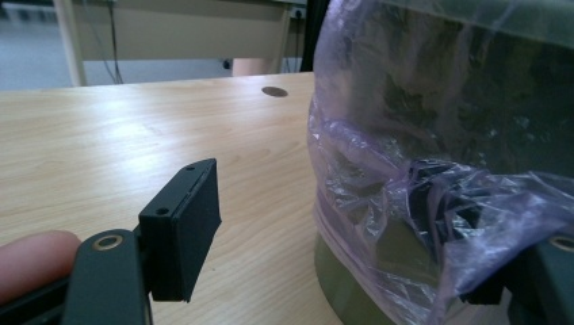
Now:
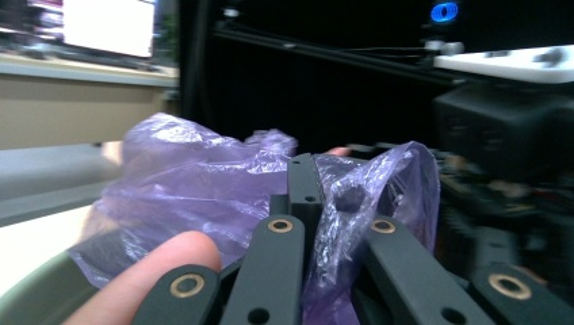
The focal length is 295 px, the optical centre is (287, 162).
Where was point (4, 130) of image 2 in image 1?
[169, 40]
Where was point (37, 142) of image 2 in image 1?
[189, 53]
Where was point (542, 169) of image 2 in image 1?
out of view
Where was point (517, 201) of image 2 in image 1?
out of view
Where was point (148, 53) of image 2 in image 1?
out of view
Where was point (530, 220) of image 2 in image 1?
out of view
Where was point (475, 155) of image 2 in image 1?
out of view
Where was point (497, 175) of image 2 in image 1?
out of view
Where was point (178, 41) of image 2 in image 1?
out of view
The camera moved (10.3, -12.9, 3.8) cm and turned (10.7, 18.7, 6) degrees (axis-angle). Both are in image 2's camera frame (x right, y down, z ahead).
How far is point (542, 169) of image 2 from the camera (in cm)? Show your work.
In image 1: out of view, so can't triangulate
Estimated depth ~ 9.4 cm
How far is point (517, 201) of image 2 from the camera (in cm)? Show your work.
In image 1: out of view, so can't triangulate
Estimated depth ~ 10.2 cm
